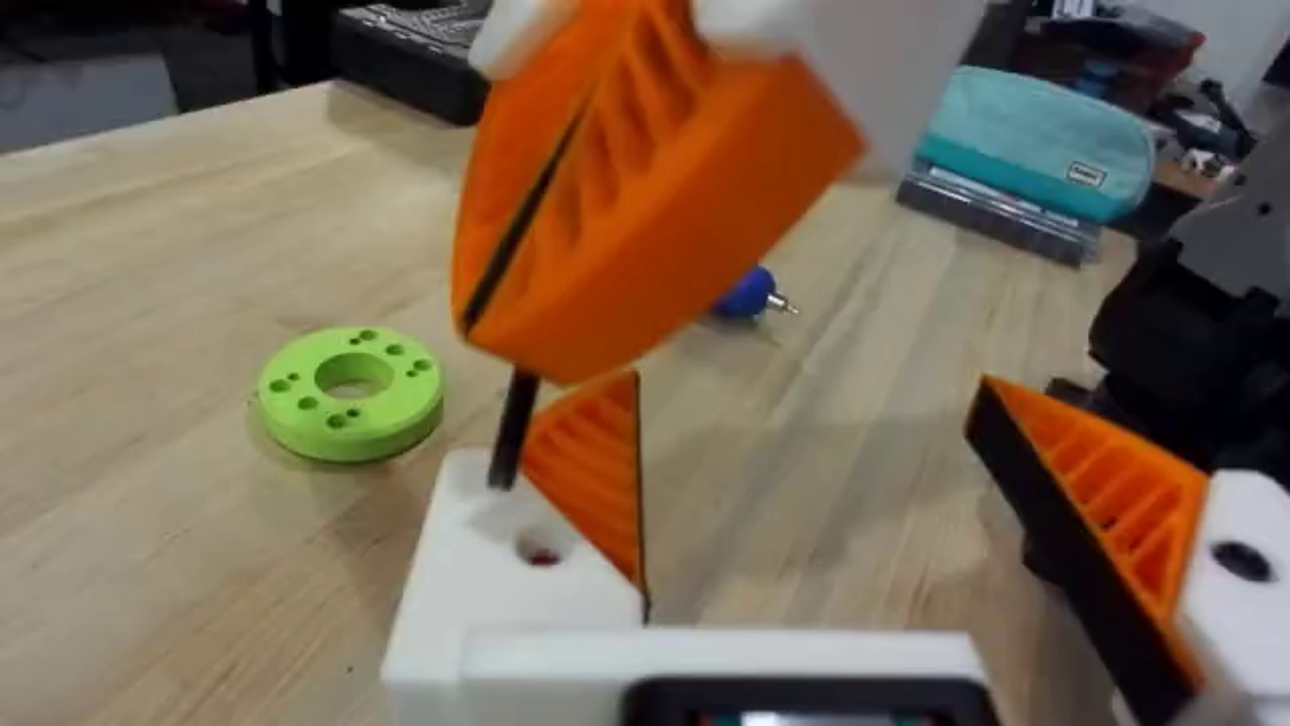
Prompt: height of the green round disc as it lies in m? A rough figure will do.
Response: 0.02 metres

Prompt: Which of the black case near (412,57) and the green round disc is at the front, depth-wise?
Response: the green round disc

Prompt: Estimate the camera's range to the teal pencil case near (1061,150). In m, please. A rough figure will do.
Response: 0.70 metres

